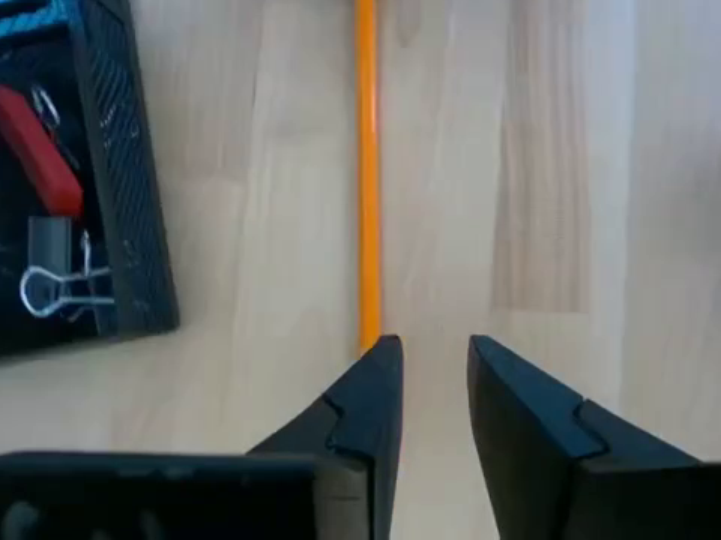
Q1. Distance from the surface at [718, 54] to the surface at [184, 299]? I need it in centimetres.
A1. 22.3 cm.

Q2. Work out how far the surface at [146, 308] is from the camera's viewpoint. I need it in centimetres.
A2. 16.5 cm.

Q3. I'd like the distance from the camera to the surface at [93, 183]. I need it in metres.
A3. 0.177 m.

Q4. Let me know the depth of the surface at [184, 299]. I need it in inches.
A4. 7.5 in.

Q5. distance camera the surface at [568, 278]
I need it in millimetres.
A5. 176 mm.

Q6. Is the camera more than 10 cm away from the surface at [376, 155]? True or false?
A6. True.

